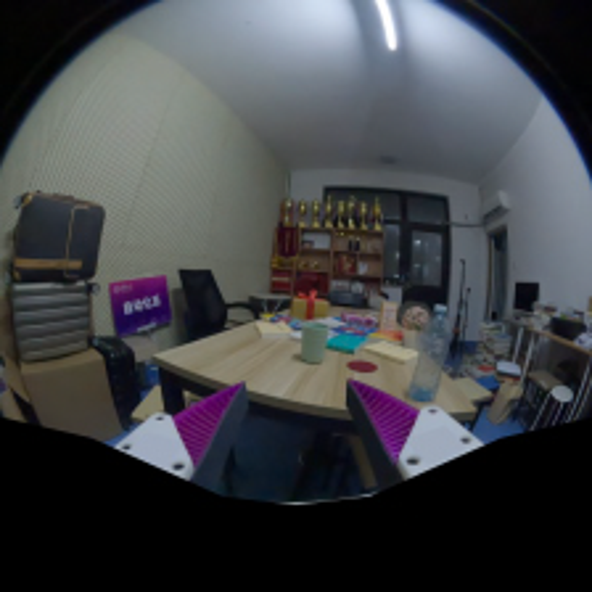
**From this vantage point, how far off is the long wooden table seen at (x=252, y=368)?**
58.2 cm

